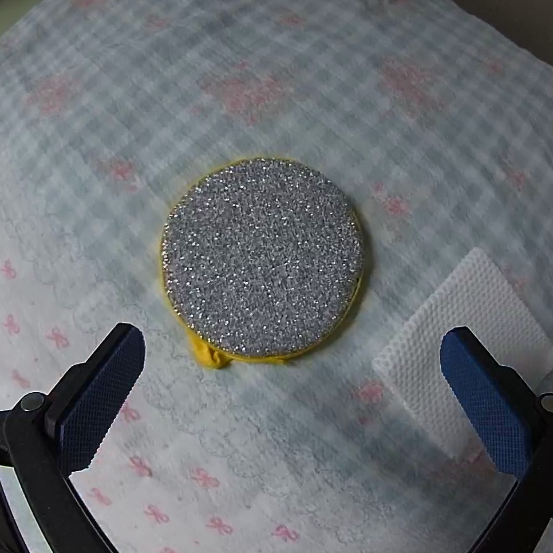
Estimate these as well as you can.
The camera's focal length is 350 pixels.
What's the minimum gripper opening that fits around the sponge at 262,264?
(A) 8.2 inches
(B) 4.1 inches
B
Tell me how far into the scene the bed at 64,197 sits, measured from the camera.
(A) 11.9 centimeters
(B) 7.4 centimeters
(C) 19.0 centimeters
C
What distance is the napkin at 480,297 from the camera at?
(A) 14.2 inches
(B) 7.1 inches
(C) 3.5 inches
B
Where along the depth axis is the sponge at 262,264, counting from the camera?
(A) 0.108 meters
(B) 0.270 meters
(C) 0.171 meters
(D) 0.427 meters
C
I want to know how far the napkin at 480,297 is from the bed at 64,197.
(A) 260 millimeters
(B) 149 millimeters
A
